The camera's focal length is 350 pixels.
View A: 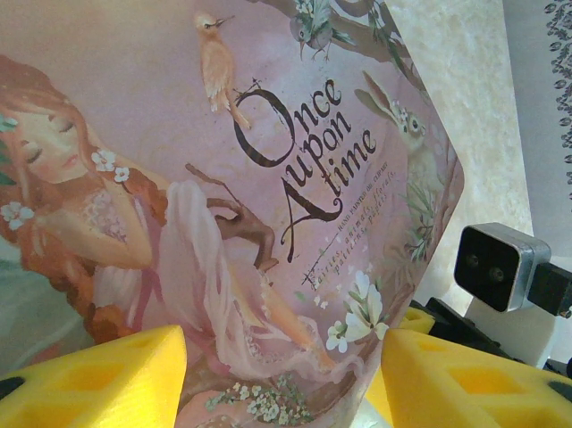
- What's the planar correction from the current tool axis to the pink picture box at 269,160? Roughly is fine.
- Translate 5 millimeters to the left and 36 millimeters up.
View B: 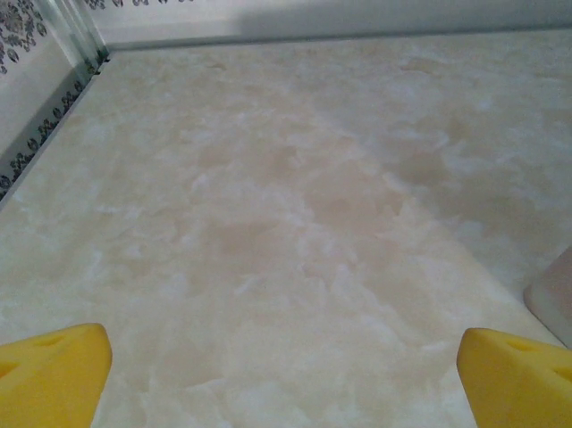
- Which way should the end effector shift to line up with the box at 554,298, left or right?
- My answer: right.
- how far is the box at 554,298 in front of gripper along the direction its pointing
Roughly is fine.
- About 79 millimeters along the axis.
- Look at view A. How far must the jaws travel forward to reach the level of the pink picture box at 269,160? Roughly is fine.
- 48 millimeters ahead.
